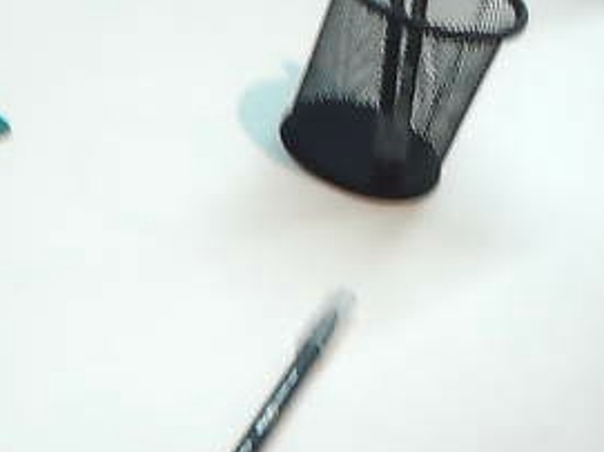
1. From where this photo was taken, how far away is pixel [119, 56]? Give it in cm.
52.0
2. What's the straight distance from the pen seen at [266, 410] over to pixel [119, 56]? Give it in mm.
232
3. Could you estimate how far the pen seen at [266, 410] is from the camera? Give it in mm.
366
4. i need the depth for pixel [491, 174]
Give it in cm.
53.8
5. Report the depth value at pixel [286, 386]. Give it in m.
0.376
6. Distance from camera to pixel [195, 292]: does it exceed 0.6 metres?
no
